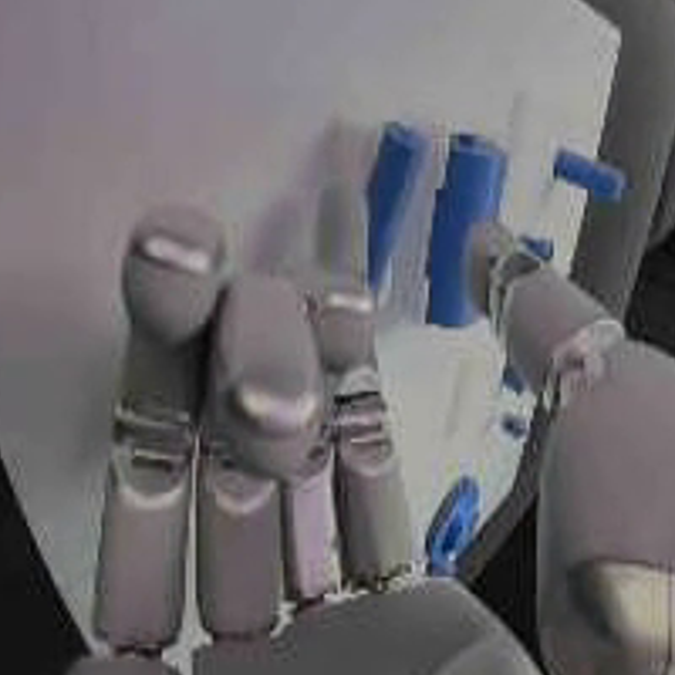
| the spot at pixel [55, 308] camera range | 4 in |
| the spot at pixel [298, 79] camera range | 5 in |
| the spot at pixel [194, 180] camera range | 5 in |
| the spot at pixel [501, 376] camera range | 12 in |
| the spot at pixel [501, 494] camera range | 17 in |
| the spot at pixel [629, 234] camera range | 18 in |
